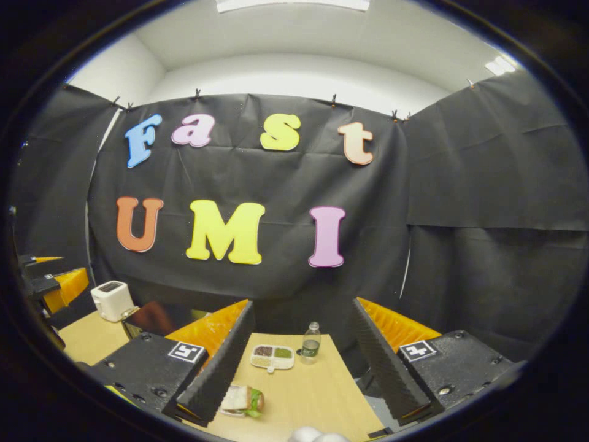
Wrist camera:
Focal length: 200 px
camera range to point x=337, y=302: 83.1 centimeters
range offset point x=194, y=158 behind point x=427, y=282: 16.6 centimeters
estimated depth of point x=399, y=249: 84.6 centimeters
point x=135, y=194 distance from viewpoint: 77.8 centimeters
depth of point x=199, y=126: 83.1 centimeters
